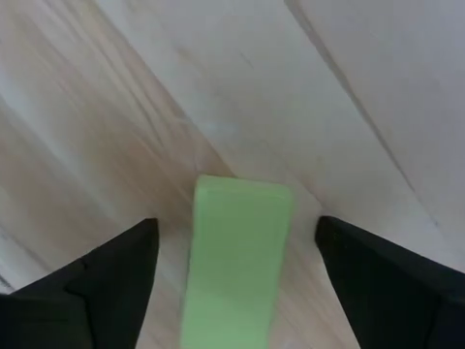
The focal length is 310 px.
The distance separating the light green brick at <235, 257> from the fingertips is 0.9cm.
